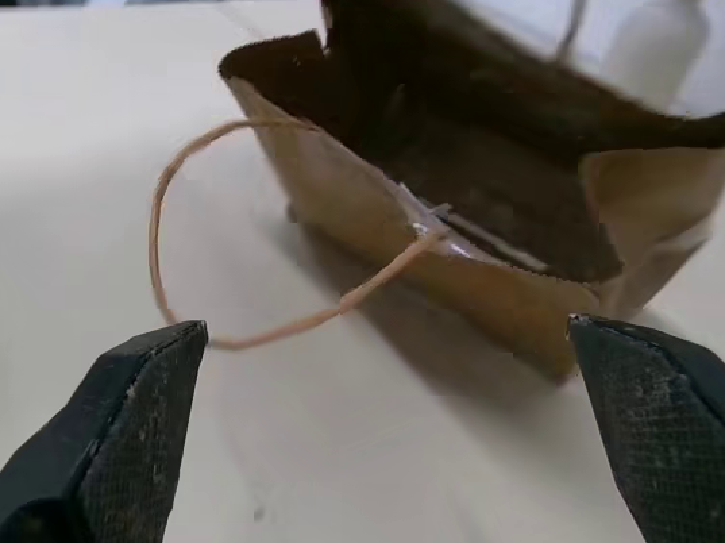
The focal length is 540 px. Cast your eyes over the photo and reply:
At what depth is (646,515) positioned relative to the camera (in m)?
0.078

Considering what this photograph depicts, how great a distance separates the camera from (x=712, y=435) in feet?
0.215

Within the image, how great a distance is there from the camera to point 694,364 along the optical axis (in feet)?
0.244

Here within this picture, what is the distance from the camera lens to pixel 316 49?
294 mm

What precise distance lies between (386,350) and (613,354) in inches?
7.50

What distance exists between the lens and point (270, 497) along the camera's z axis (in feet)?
0.658

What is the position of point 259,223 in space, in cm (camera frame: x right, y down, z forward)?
(-6.5, -3.0, 33.8)

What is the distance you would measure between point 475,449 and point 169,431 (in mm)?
186

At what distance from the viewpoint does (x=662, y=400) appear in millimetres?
75

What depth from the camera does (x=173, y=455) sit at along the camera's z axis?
80 mm

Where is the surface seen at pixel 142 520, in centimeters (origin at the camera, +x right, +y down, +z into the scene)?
(-2.9, 3.3, 6.8)

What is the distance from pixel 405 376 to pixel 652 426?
19.2 centimetres

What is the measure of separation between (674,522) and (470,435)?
176mm

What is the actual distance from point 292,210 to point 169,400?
28.4cm

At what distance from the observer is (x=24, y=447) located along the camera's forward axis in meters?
0.060

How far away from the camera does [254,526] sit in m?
0.189

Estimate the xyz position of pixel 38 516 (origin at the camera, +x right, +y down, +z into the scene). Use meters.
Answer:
(-0.034, 0.026, 0.053)

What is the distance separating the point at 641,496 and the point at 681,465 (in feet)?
0.038
